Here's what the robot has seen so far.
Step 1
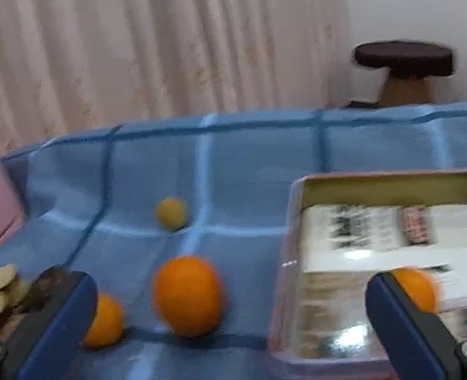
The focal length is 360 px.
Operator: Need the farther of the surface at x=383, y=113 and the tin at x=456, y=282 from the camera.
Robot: surface at x=383, y=113
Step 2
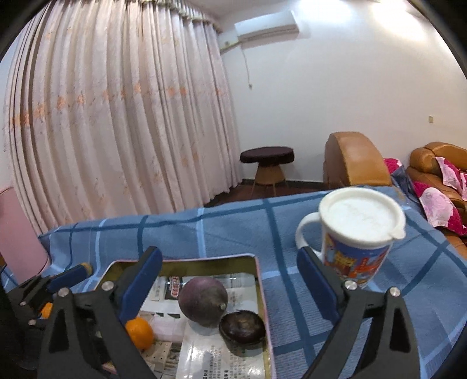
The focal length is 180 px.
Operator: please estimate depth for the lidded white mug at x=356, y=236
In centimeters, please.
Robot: 11.8
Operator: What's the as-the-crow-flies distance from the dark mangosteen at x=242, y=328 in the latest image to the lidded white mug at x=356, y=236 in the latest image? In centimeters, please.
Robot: 12.5
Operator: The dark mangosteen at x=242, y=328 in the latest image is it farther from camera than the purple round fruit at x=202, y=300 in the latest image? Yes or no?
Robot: No
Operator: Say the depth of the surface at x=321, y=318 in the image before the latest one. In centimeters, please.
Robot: 19.5
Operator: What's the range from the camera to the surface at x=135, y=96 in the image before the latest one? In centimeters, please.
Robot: 121.4
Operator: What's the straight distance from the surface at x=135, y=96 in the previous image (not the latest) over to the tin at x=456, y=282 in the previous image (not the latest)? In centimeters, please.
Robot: 119.9
